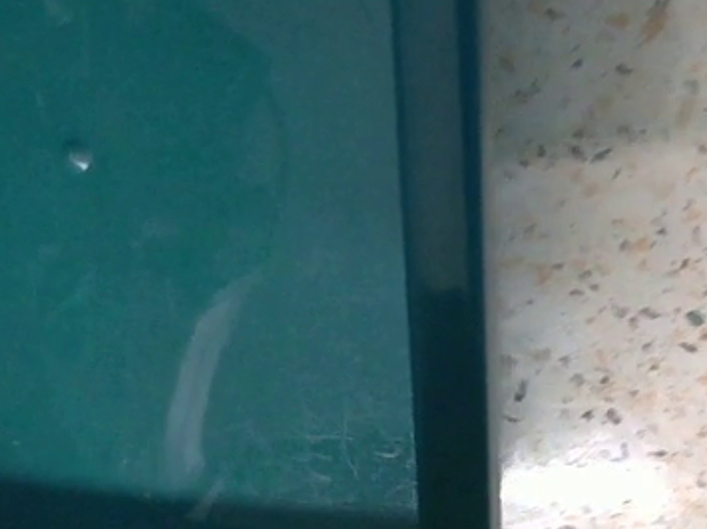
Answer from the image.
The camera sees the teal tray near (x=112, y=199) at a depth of 0.146 metres.
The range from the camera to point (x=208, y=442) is 0.157 metres.
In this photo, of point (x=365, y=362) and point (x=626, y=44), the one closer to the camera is point (x=626, y=44).
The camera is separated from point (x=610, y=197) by 0.125 metres.
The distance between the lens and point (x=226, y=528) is 0.162 metres.
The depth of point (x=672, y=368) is 0.131 metres.
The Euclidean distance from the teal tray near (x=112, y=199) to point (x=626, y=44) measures 0.092 metres.
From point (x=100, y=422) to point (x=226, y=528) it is 0.033 metres.
